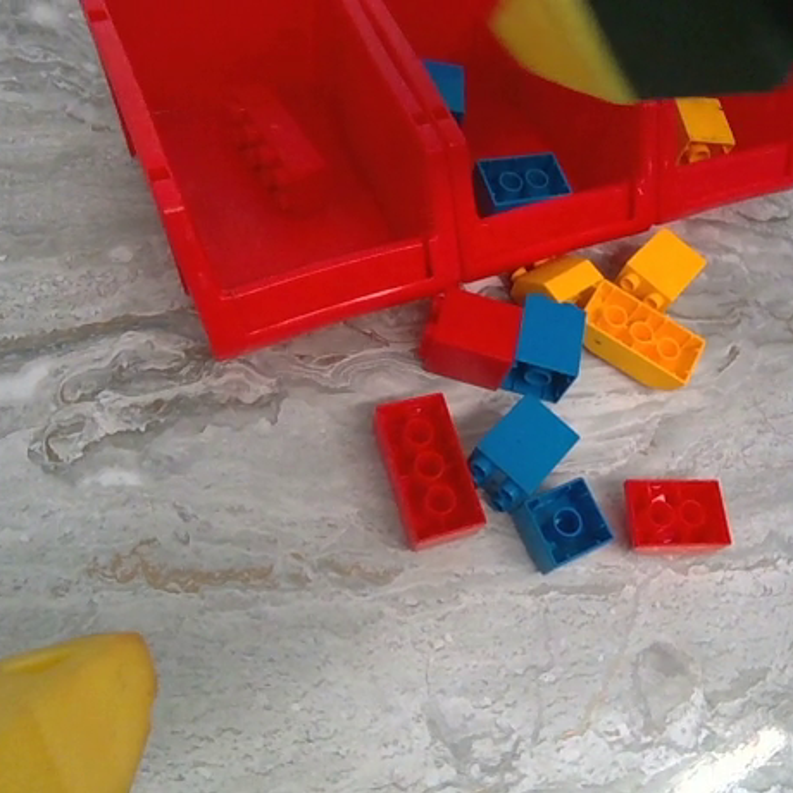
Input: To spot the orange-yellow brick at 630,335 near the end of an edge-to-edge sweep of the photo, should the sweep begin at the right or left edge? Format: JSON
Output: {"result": "left"}
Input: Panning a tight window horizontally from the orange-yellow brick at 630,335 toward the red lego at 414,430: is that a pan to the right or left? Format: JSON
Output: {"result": "left"}
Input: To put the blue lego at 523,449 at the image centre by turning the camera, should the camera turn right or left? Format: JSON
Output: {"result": "right"}
